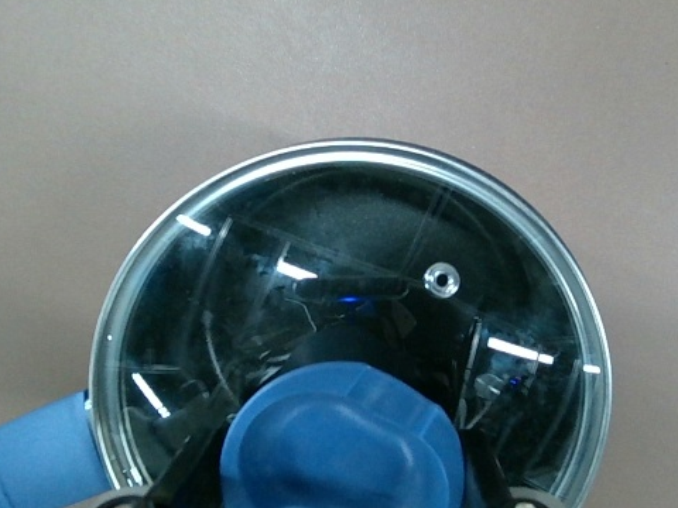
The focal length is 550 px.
> The blue knob @ column 341, row 464 and the point at column 19, row 16: which is further from the camera? Write missing for anything that's not in the picture.
The point at column 19, row 16.
> depth of the point at column 640, row 367
10.7in.
> Which of the point at column 620, row 78 and the point at column 575, row 415 is at the greater distance from the camera?
The point at column 620, row 78.
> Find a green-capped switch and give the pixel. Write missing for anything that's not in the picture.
missing
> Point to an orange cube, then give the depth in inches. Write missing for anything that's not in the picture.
missing
